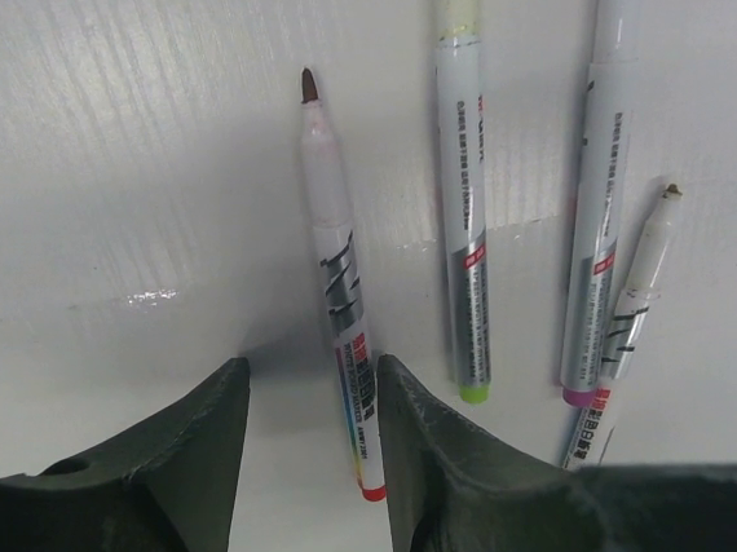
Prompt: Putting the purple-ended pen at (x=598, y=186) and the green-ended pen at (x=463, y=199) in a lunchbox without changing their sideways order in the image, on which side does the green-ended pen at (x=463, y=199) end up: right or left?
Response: Left

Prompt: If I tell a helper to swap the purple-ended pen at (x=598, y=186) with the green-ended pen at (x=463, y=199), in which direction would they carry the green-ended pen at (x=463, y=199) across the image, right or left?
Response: Right

